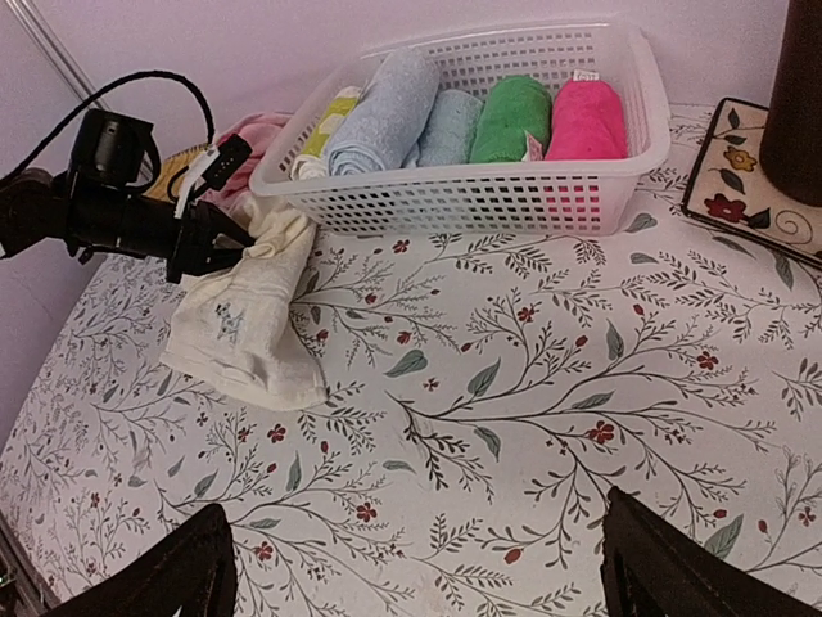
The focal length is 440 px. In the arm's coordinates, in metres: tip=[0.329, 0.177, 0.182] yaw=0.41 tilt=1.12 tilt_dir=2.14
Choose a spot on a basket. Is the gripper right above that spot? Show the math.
Basket: pixel (578, 198)
Where the gripper would land: (512, 564)
Error right in the picture ≈ 0.087 m
Error up in the picture ≈ 0.217 m
Picture right, in the arm's axes = (cos(yaw), sin(yaw)) = (cos(0.41), sin(0.41)) = (0.917, 0.399)
Picture up, in the arm's axes = (-sin(yaw), cos(yaw)) = (-0.399, 0.917)
Move = error right × picture right + error up × picture up = 0.087 × (0.917, 0.399) + 0.217 × (-0.399, 0.917) = (-0.007, 0.234) m
Target = tip + move = (0.329, 0.177) + (-0.007, 0.234) = (0.322, 0.411) m
Length of the move = √((-0.007)² + 0.234²) = 0.234 m
Lined up (within 0.02 m)? 0.234 ≥ 0.02, so no
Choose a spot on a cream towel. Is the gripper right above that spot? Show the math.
Cream towel: pixel (233, 339)
Where the gripper would land: (512, 564)
Error right in the picture ≈ -0.215 m
Error up in the picture ≈ 0.186 m
Picture right, in the arm's axes = (cos(yaw), sin(yaw)) = (cos(0.41), sin(0.41)) = (0.917, 0.399)
Picture up, in the arm's axes = (-sin(yaw), cos(yaw)) = (-0.399, 0.917)
Move = error right × picture right + error up × picture up = -0.215 × (0.917, 0.399) + 0.186 × (-0.399, 0.917) = (-0.271, 0.085) m
Target = tip + move = (0.329, 0.177) + (-0.271, 0.085) = (0.058, 0.262) m
Length of the move = √((-0.271)² + 0.085²) = 0.284 m
Lined up (within 0.02 m)? 0.284 ≥ 0.02, so no
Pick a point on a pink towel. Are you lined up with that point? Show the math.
Pink towel: pixel (588, 121)
Where the gripper would land: (512, 564)
Error right in the picture ≈ 0.120 m
Error up in the picture ≈ 0.288 m
Picture right, in the arm's axes = (cos(yaw), sin(yaw)) = (cos(0.41), sin(0.41)) = (0.917, 0.399)
Picture up, in the arm's axes = (-sin(yaw), cos(yaw)) = (-0.399, 0.917)
Move = error right × picture right + error up × picture up = 0.120 × (0.917, 0.399) + 0.288 × (-0.399, 0.917) = (-0.005, 0.312) m
Target = tip + move = (0.329, 0.177) + (-0.005, 0.312) = (0.324, 0.489) m
Length of the move = √((-0.005)² + 0.312²) = 0.312 m
Lined up (within 0.02 m)? 0.312 ≥ 0.02, so no
